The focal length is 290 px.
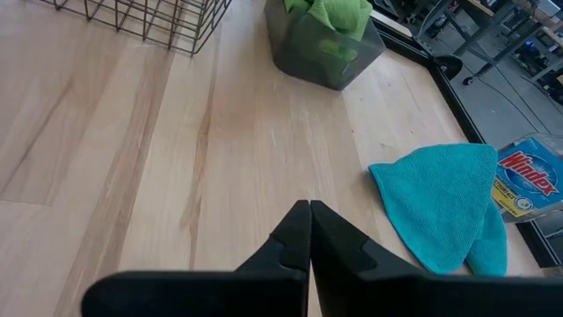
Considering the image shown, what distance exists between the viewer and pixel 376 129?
41.7cm

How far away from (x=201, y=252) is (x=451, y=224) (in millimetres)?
275

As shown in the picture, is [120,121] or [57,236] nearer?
[57,236]

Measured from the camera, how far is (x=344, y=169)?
334mm

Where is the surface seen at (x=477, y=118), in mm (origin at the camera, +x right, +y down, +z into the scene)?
(2079, -445, 3048)

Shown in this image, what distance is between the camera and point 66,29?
264 millimetres

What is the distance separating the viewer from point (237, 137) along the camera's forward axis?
0.286 metres

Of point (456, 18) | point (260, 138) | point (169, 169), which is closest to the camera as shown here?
point (169, 169)

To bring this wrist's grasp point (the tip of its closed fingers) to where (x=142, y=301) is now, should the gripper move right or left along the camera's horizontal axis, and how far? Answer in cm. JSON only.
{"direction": "left", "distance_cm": 2.8}

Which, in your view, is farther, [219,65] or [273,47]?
[273,47]

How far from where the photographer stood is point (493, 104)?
11.716ft

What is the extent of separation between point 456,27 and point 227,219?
4.015 m

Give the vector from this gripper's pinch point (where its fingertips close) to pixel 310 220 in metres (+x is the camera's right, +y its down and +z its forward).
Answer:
(-0.003, -0.001, -0.025)

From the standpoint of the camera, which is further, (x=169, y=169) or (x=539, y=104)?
(x=539, y=104)

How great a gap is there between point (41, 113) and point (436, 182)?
38.3 cm

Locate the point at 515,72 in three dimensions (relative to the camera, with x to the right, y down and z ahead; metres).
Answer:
(4.058, -1.530, 4.967)

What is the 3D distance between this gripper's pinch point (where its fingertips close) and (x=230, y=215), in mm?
141

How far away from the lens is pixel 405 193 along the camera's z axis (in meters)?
0.321

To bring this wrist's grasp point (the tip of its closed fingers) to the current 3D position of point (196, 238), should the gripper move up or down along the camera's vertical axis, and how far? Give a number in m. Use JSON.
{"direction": "down", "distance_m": 0.040}

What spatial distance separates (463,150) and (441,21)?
405.0cm

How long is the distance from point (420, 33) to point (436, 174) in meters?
3.681

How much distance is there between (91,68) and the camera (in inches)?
9.95

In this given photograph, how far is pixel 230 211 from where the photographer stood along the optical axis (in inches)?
9.39

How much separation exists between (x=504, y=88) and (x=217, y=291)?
5383mm

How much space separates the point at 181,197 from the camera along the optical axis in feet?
0.740

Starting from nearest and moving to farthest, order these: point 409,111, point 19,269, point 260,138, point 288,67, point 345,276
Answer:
1. point 345,276
2. point 19,269
3. point 260,138
4. point 288,67
5. point 409,111

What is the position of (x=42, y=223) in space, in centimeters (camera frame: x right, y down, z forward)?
(-15.0, 3.9, 17.6)
